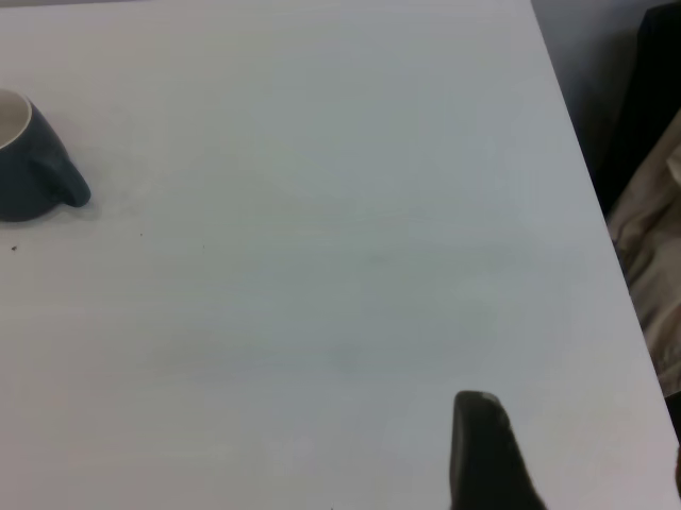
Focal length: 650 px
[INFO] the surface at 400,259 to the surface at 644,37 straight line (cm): 64.7
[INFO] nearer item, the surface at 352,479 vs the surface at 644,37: surface at 352,479
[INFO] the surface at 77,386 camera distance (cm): 50.3
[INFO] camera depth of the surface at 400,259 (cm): 56.0
